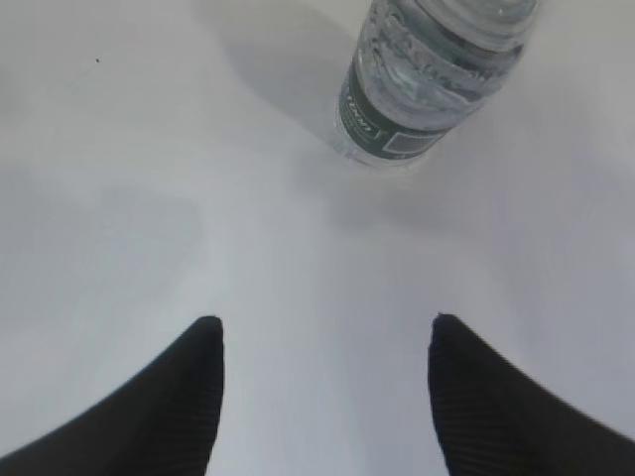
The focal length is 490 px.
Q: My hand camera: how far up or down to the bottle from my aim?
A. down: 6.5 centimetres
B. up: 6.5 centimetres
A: B
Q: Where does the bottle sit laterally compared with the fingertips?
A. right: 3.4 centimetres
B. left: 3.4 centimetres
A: A
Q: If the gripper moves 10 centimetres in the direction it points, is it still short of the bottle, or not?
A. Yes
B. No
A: B
